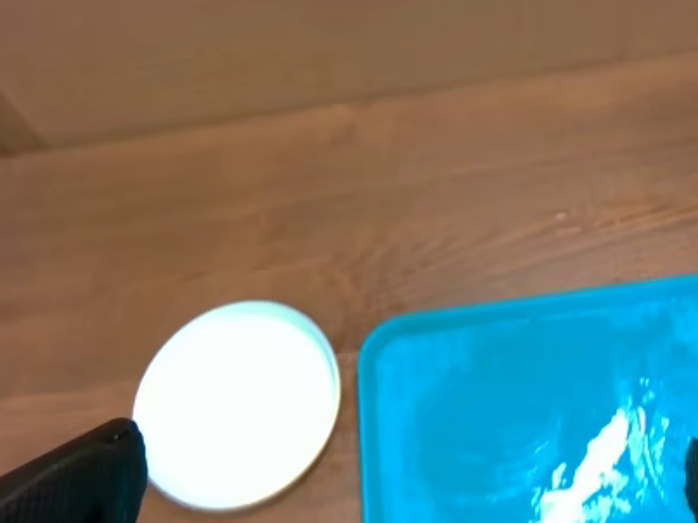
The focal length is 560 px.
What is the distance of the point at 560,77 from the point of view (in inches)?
28.29

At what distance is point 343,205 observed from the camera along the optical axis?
66.5 cm

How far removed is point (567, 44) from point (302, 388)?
1.795 feet

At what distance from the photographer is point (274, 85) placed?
76.3cm

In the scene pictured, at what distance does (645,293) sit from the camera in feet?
1.67

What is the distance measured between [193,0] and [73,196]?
0.965 feet

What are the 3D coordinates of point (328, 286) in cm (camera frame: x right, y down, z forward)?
(-2.0, 2.6, 60.4)

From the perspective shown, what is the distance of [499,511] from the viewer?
1.442ft

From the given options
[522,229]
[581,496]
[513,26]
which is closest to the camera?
[581,496]

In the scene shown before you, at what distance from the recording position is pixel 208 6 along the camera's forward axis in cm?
67.7

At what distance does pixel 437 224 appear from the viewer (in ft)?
2.04

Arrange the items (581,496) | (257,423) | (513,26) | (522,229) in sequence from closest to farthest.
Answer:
(581,496)
(257,423)
(522,229)
(513,26)

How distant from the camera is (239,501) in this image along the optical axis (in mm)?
481

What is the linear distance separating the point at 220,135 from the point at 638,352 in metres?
0.58

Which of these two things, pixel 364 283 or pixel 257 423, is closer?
pixel 257 423

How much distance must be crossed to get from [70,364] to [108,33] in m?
0.39

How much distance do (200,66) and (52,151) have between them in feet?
0.84

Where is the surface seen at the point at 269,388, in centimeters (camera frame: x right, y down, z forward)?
(-7.2, 11.9, 54.1)

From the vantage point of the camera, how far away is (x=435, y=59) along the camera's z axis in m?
0.72

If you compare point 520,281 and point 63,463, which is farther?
point 520,281

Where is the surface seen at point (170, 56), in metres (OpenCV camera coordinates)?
(-0.221, -0.258, 0.732)

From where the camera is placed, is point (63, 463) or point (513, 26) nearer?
point (63, 463)

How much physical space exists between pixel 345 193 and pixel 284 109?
0.19 metres
